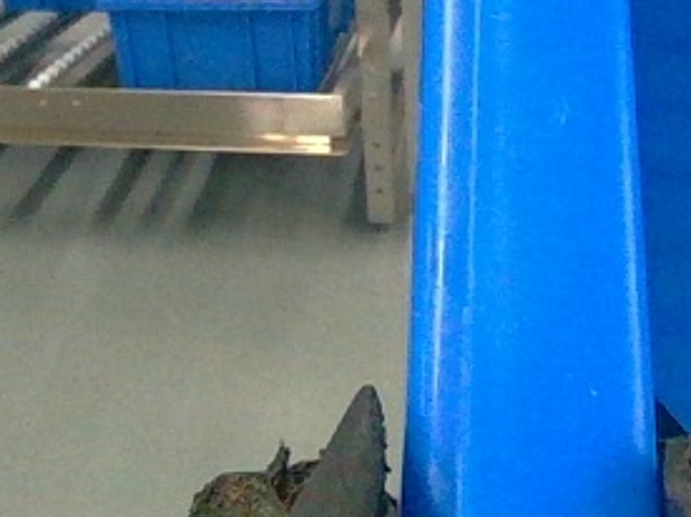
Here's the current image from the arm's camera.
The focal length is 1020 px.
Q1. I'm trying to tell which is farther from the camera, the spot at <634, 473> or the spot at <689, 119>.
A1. The spot at <689, 119>

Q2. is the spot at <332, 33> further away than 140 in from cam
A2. No

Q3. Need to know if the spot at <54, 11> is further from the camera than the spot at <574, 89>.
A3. Yes

